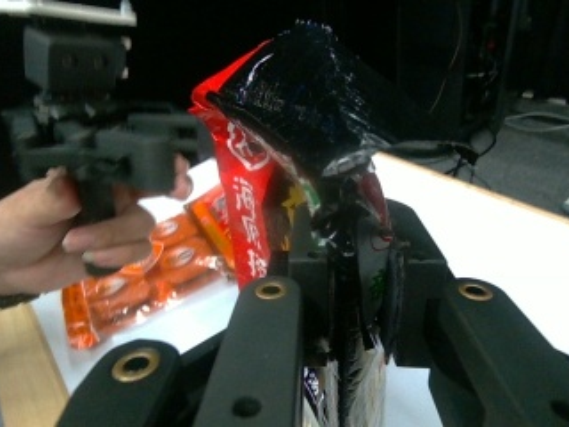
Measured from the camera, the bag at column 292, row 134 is 0.08 m away.
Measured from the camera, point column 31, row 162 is 0.18 m away.
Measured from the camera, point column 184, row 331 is 0.41 m away.
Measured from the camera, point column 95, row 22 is 0.24 m away.
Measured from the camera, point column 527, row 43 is 1.85 m away.
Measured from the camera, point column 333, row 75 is 0.09 m away.
